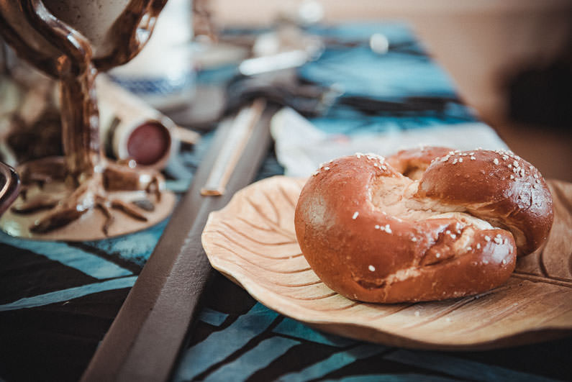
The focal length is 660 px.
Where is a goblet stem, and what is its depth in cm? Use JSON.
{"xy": [80, 124], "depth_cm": 36.6}
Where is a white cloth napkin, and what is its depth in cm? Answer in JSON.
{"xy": [331, 146], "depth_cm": 48.0}
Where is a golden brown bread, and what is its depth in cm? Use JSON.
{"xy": [421, 225], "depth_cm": 29.0}
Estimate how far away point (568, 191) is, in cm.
37.6
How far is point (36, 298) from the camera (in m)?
0.314
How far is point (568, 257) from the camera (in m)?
0.328
